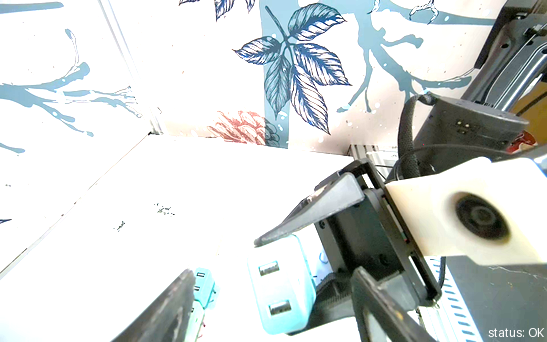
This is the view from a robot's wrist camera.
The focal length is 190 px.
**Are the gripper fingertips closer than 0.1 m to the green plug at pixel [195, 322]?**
No

